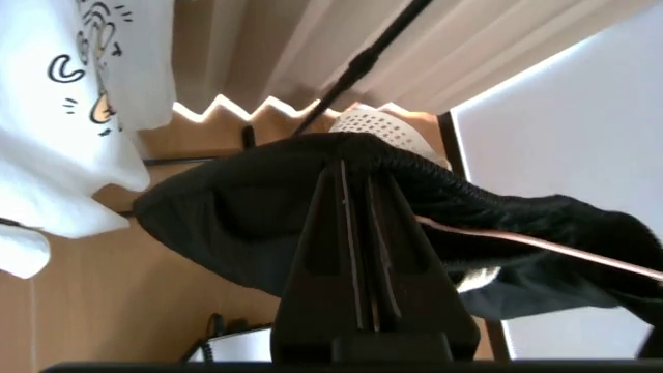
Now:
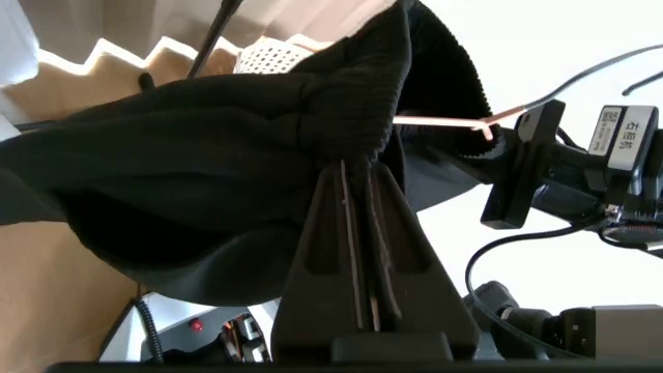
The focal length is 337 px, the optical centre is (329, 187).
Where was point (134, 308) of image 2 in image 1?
[199, 349]
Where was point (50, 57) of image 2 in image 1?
[178, 107]
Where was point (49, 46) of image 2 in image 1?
[181, 98]
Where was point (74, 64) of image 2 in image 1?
[194, 114]
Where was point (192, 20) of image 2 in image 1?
[298, 84]
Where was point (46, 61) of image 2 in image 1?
[175, 110]
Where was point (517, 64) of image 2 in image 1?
[634, 154]
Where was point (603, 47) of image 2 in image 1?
out of view
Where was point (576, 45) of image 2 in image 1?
out of view
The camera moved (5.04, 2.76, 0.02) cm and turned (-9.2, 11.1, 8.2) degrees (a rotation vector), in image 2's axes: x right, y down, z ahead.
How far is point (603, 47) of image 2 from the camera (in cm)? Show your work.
Match in image 1: out of view, so can't triangulate
Depth ≈ 101.5 cm
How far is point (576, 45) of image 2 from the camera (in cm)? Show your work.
Match in image 1: out of view, so can't triangulate
Depth ≈ 105.4 cm
